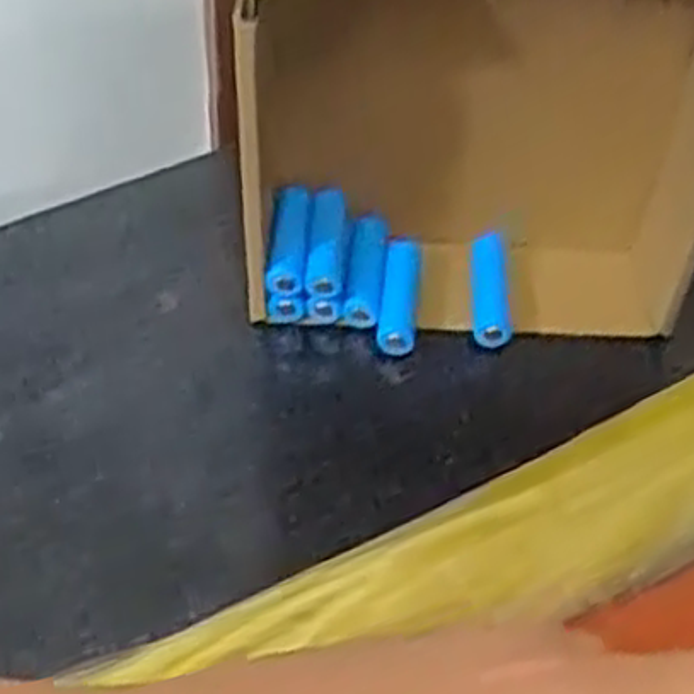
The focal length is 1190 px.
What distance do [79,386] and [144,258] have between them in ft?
0.214

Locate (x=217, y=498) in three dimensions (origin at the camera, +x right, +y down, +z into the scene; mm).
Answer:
(-45, 52, 411)

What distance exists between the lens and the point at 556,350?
455 millimetres

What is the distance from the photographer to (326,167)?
1.511 ft

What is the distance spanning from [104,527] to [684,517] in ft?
0.694

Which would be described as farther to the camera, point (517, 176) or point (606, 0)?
point (517, 176)

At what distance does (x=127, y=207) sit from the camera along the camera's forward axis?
0.495 meters

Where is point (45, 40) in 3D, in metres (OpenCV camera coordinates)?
(-0.188, -0.192, 0.761)

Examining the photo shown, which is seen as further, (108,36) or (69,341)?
(108,36)

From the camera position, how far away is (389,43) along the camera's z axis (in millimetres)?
411

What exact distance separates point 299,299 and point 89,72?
0.417 meters

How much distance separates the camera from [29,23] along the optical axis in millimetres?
747

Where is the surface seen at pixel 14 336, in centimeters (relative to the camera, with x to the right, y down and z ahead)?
(-12.2, -0.4, 44.5)

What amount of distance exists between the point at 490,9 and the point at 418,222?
0.105 meters

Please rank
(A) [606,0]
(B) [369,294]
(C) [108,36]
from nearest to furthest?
(A) [606,0] → (B) [369,294] → (C) [108,36]

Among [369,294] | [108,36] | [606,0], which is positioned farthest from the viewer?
[108,36]

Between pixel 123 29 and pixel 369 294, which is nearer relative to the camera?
pixel 369 294

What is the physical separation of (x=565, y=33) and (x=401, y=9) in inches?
2.40

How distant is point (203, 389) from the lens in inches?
17.16

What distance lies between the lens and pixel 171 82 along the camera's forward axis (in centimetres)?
85.3

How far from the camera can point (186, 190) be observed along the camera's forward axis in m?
0.503

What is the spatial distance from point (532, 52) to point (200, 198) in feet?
0.502

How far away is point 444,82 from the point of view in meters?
0.432
